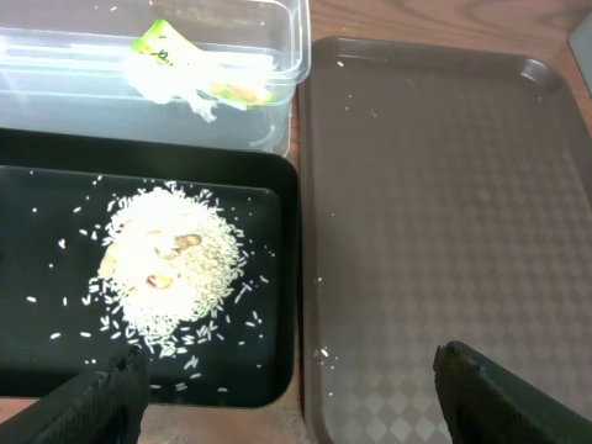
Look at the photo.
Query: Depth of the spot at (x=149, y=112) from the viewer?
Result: Roughly 309 mm.
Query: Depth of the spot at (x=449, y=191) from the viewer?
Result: Roughly 374 mm.
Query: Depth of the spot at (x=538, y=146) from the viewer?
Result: Roughly 414 mm.
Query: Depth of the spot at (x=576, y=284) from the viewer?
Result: Roughly 349 mm.
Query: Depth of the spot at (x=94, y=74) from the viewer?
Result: Roughly 267 mm.
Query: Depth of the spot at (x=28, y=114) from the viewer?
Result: Roughly 308 mm.
